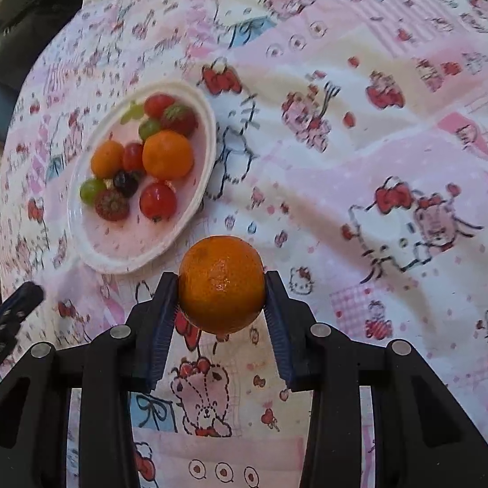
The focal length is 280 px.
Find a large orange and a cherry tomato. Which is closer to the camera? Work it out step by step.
Large orange: at (222, 294), depth ≈ 10.0 cm
Cherry tomato: at (158, 199), depth ≈ 22.2 cm
Comparison: 10.0 < 22.2
Closer: large orange
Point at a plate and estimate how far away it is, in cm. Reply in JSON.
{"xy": [111, 246], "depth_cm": 25.6}
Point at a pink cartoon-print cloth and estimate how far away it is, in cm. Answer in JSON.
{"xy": [391, 72], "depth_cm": 14.8}
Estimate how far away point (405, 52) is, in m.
0.14
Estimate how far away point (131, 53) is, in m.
0.35
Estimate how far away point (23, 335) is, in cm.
28.4
